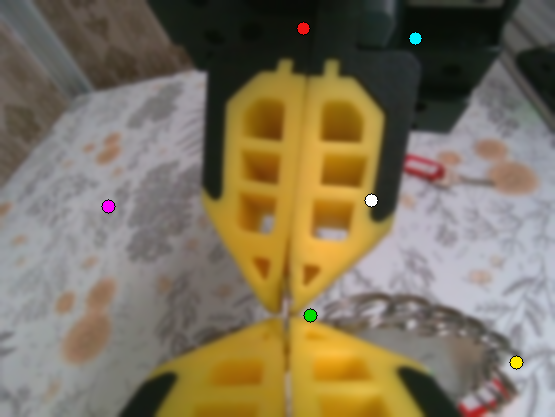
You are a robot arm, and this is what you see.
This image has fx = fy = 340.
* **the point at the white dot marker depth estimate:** 8.3 cm.
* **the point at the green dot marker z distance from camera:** 26.0 cm.
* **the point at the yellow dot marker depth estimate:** 20.8 cm.
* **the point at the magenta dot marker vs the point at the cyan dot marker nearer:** The point at the cyan dot marker.
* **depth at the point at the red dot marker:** 8.6 cm.
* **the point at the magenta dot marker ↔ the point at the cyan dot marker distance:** 40.2 cm.
